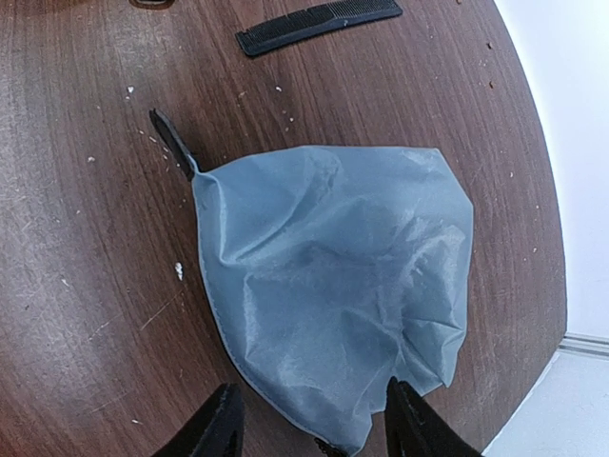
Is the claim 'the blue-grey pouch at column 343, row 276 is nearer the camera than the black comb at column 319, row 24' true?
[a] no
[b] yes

[b] yes

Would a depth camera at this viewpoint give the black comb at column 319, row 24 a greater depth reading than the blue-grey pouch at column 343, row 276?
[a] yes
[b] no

[a] yes

